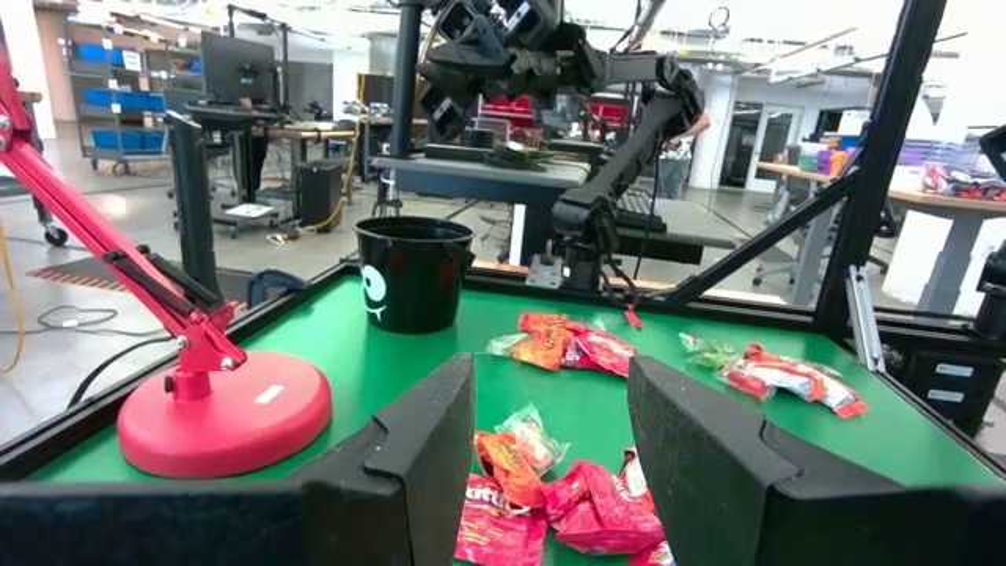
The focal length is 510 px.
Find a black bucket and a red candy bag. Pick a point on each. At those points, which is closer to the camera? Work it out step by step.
Black bucket: pixel (417, 258), depth ≈ 56.1 cm
Red candy bag: pixel (500, 535), depth ≈ 30.8 cm
Depths: 30.8 < 56.1
Closer to the camera: red candy bag
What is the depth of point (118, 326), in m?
2.41
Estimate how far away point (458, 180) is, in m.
1.10
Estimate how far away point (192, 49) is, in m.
4.85
